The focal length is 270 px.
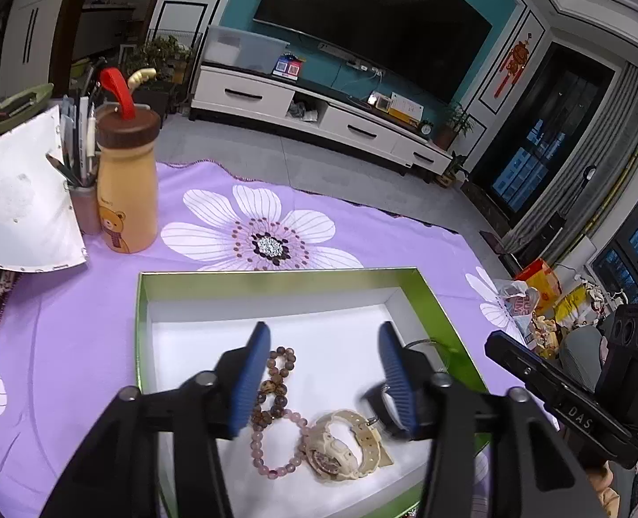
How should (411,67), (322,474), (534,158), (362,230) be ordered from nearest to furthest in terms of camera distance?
(322,474) < (362,230) < (411,67) < (534,158)

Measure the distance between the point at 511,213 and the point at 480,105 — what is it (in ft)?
3.681

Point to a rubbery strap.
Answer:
(346, 442)

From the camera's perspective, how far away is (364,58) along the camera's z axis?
150.8 centimetres

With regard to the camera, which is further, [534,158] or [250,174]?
[534,158]

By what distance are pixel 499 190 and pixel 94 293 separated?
322.3 centimetres

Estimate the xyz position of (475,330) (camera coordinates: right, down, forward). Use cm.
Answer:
(25.4, 11.7, 38.0)

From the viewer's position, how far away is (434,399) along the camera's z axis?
71 millimetres

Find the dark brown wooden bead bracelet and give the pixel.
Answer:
(275, 387)

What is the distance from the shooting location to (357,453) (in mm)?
193

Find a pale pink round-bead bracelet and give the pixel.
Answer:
(275, 447)

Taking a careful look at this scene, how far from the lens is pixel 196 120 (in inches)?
56.28

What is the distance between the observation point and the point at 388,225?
0.487 meters

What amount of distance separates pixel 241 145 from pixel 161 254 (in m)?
1.340

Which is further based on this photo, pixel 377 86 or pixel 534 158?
pixel 534 158

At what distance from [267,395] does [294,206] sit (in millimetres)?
284

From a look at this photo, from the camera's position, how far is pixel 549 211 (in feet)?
5.255

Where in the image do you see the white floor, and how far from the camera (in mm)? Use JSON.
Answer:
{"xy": [338, 361], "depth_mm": 258}

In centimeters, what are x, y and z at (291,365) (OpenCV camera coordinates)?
(-2.4, 9.2, 22.2)

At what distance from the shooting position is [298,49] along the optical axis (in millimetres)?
1443

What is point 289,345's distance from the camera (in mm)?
249
